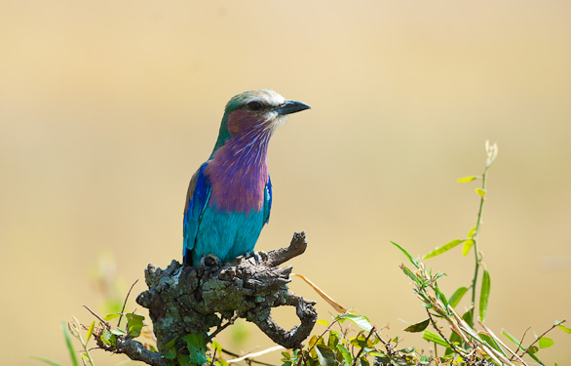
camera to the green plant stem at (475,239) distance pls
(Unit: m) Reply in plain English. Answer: Approximately 0.750 m.
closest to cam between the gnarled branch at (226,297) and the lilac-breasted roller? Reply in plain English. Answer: Should be the gnarled branch.
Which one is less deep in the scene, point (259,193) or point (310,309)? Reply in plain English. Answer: Point (310,309).
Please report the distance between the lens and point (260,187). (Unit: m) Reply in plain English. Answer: Depth: 0.846 m.
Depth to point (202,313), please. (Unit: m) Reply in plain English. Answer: 0.731 m from the camera.
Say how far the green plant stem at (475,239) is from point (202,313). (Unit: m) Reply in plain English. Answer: Roughly 0.237 m in a straight line.
